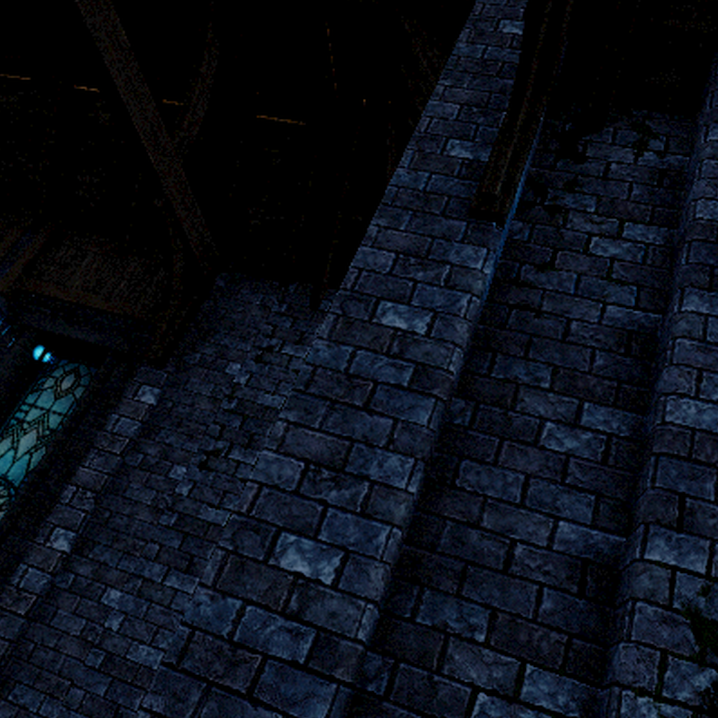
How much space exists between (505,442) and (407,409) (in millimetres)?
618

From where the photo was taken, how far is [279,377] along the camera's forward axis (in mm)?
7289

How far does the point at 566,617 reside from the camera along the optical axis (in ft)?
8.60

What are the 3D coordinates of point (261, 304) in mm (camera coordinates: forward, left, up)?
(8001, 1298, 670)

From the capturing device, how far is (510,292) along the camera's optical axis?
12.5 ft

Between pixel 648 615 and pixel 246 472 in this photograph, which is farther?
pixel 246 472

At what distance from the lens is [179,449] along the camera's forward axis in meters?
6.83

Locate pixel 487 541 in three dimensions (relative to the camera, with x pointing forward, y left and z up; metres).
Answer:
(2.88, -0.67, -0.96)

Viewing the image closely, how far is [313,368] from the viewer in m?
3.27

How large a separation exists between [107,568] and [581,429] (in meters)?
5.23

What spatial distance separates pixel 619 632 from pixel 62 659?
5518 millimetres

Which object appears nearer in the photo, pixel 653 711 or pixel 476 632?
pixel 653 711

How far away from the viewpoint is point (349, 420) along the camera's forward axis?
3052 mm

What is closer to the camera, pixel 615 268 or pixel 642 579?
pixel 642 579

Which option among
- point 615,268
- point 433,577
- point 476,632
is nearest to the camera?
point 476,632

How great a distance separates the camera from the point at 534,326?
144 inches

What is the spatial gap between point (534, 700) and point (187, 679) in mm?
1567

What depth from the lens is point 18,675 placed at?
549cm

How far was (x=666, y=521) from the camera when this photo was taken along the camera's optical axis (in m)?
2.57

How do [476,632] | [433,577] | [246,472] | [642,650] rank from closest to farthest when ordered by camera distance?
[642,650]
[476,632]
[433,577]
[246,472]

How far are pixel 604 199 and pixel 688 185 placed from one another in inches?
20.9

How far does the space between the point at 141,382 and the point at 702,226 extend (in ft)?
20.3

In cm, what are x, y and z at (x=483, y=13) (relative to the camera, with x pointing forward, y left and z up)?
(513, -102, 274)
